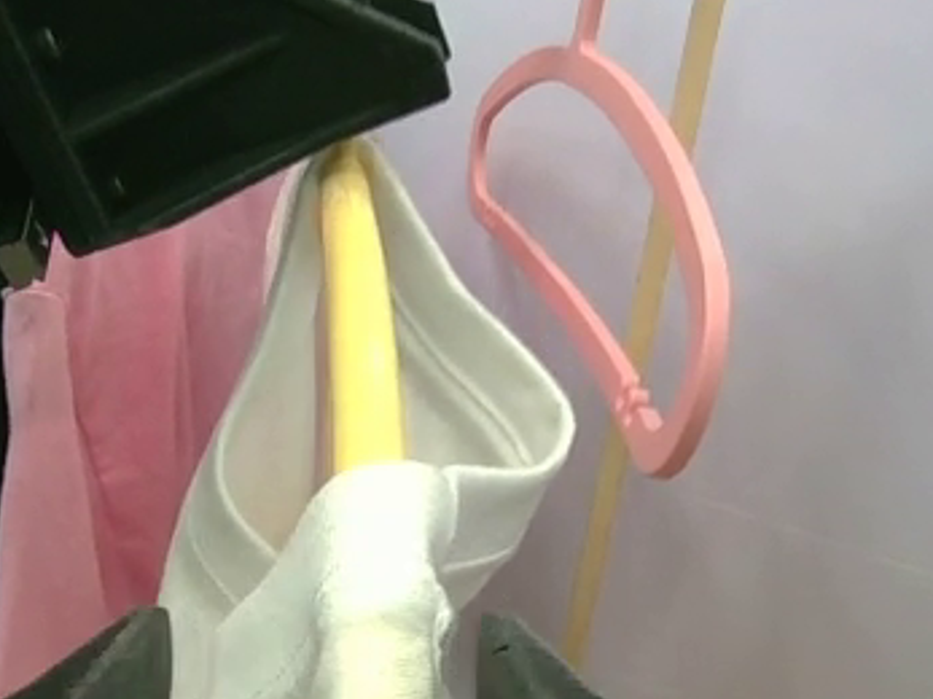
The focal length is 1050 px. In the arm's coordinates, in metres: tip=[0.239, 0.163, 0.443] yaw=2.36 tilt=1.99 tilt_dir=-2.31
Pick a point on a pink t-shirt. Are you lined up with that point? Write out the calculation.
Pink t-shirt: at (125, 345)
Going straight down, the gripper lands at: (320, 638)
Error right in the image: about -0.085 m
Error up in the image: about 0.273 m
Image right, in the arm's axes = (cos(yaw), sin(yaw)) = (cos(2.36), sin(2.36)) = (-0.710, 0.704)
Image up, in the arm's axes = (-sin(yaw), cos(yaw)) = (-0.704, -0.710)
Move = error right * image right + error up * image up = -0.085 * (-0.710, 0.704) + 0.273 * (-0.704, -0.710) = (-0.132, -0.254) m
Target = tip + move = (0.239, 0.163) + (-0.132, -0.254) = (0.107, -0.091) m
Length of the move = sqrt((-0.132)^2 + (-0.254)^2) = 0.286 m
Lined up (within 0.02 m)? 0.286 >= 0.02, so no
